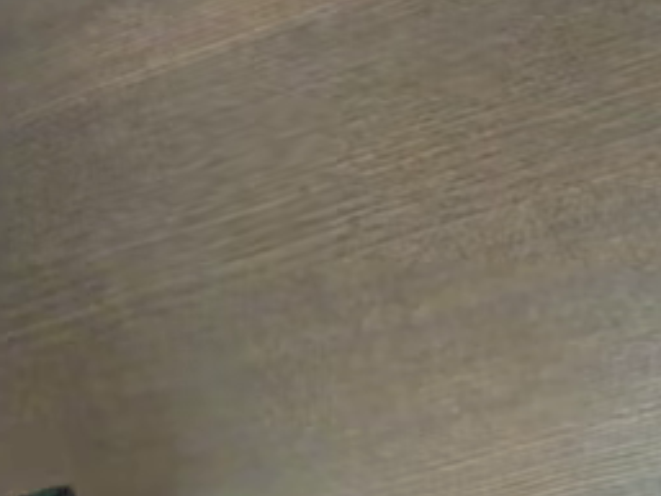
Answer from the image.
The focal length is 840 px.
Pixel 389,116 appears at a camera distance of 0.363 metres.
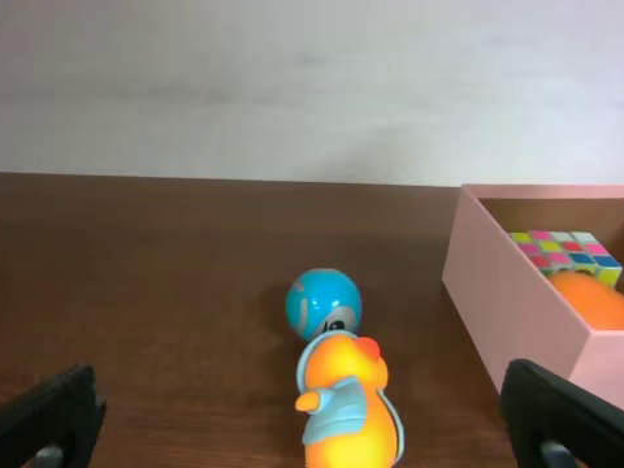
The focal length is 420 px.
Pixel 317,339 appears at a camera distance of 0.286 metres.
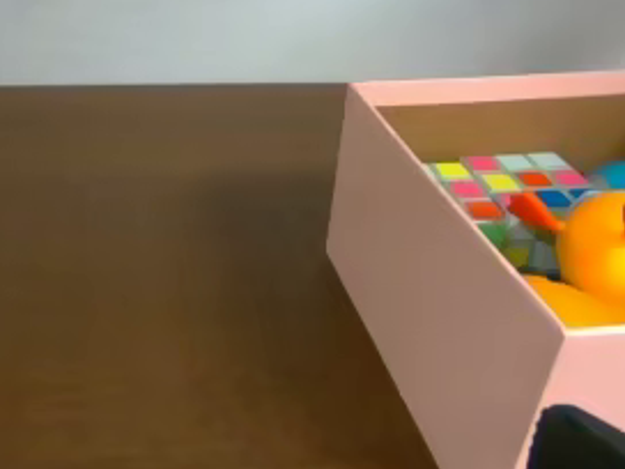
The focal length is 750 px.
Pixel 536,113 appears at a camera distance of 0.419 metres.
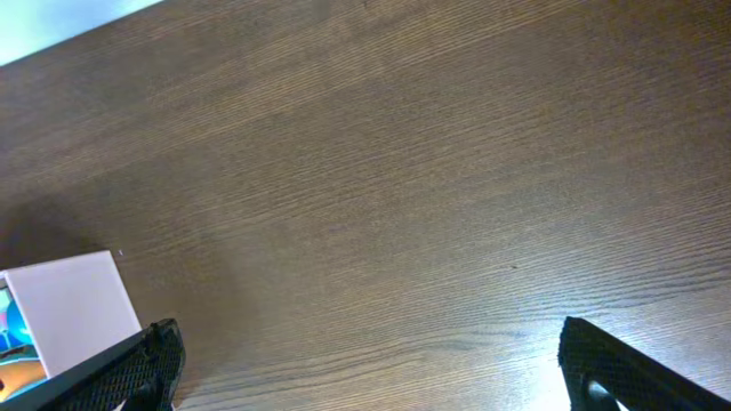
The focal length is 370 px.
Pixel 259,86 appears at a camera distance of 0.368 metres.
